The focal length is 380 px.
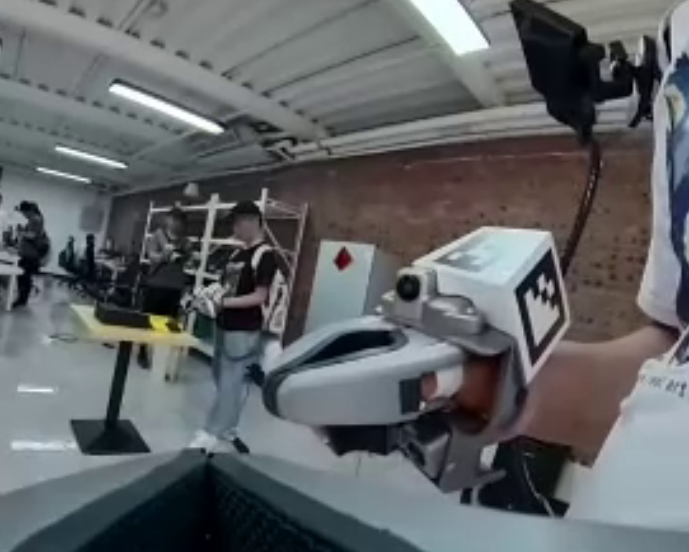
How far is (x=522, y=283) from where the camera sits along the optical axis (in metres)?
0.22

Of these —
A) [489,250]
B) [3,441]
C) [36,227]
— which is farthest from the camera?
[36,227]

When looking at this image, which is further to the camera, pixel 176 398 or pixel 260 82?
pixel 260 82

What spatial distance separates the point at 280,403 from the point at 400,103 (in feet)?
12.29

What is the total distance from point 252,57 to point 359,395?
10.945 ft

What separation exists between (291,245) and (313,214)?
41.7 cm

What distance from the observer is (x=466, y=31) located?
1856 millimetres

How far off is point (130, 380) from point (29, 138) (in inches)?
164.04

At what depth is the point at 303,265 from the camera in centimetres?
413.3

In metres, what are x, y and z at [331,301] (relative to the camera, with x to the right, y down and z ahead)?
(-0.095, 0.201, 3.092)

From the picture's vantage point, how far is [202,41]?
262.7cm

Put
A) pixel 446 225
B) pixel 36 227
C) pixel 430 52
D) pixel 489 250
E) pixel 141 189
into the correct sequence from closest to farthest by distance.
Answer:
pixel 489 250 < pixel 430 52 < pixel 446 225 < pixel 36 227 < pixel 141 189

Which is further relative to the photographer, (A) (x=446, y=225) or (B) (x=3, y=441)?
(A) (x=446, y=225)

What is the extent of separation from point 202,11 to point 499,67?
2167 millimetres

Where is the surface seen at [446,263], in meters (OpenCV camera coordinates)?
(0.067, -0.008, 0.265)

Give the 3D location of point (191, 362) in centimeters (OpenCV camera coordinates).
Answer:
(-161.8, 97.3, 390.5)

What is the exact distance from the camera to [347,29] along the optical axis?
2461 mm

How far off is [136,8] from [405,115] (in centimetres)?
261.2

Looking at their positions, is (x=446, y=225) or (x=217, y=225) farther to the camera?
(x=217, y=225)

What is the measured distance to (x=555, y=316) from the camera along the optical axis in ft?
0.78

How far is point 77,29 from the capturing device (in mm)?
2079

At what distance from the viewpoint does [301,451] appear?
8.295 ft

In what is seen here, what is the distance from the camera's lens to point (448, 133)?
314.6 centimetres
